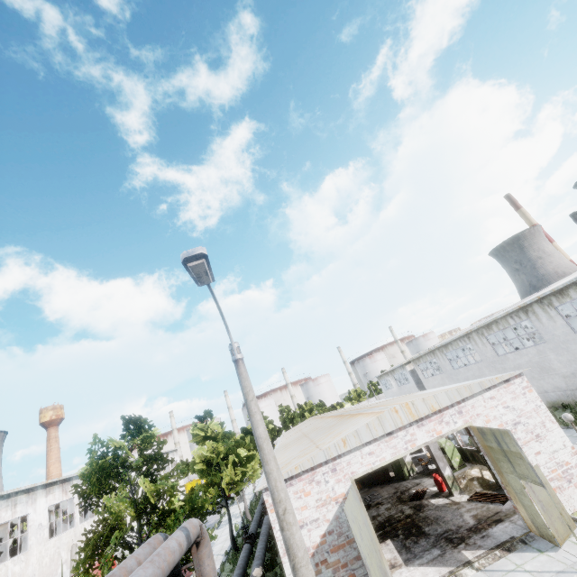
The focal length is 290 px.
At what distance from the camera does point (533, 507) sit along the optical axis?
33.2 ft

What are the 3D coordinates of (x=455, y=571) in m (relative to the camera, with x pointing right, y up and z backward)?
(6.06, -10.25, -10.46)

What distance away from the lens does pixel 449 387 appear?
53.6 feet

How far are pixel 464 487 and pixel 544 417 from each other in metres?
6.88

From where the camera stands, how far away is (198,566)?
851 centimetres

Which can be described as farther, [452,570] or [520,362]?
[520,362]

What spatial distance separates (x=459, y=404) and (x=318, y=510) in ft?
24.2

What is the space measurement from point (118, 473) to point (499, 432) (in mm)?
13992

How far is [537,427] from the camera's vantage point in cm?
1228

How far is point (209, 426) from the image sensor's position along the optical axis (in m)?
23.8

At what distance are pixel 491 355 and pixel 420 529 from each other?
1996 centimetres

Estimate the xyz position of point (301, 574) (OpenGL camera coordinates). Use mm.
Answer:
(234, -5116, -5156)

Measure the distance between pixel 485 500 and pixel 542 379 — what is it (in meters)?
15.0

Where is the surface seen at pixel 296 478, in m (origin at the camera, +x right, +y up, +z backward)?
(0.31, -7.58, -11.52)

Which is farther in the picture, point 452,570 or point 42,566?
point 42,566

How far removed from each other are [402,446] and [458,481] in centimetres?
879

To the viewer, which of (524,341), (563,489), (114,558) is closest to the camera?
(114,558)

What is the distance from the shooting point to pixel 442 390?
47.0 feet

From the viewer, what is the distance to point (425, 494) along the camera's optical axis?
17547 millimetres

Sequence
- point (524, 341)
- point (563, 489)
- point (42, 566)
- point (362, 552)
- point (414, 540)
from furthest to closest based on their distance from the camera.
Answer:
point (524, 341), point (42, 566), point (414, 540), point (563, 489), point (362, 552)

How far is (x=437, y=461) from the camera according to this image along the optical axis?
16484mm

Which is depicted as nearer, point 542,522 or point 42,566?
point 542,522

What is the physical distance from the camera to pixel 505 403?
12.7 m
